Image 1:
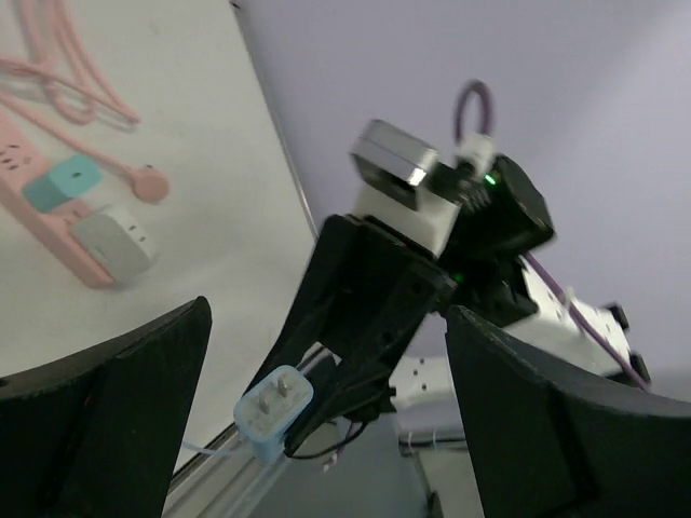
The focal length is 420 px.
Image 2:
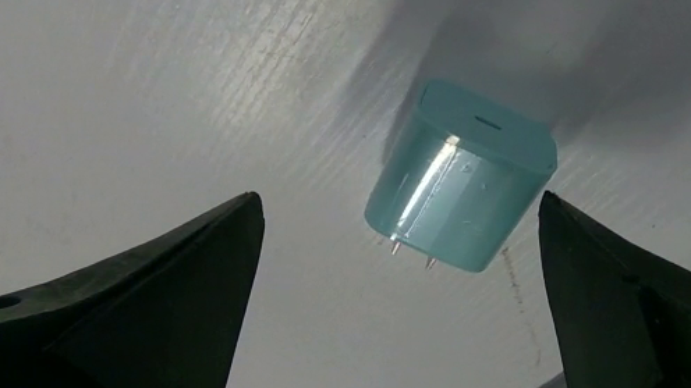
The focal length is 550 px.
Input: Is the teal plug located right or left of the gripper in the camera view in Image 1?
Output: Left.
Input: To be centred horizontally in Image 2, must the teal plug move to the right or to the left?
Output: Left.
